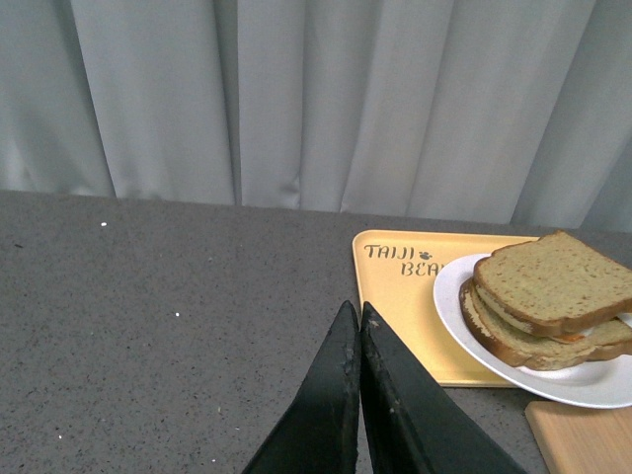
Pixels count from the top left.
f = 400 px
[INFO] depth of the point at (145, 179): 56.1 cm
[INFO] the point at (162, 136) z-depth: 51.8 cm
[INFO] depth to the point at (316, 169): 54.6 cm
[INFO] the point at (81, 336) / the point at (157, 361) distance: 8.5 cm
[INFO] the point at (576, 96) ↔ the point at (145, 179) distance: 58.3 cm
[INFO] depth order the point at (576, 96) vs the point at (157, 361) - farther: the point at (576, 96)
[INFO] greater camera distance (the point at (81, 336), the point at (512, 243)): the point at (512, 243)
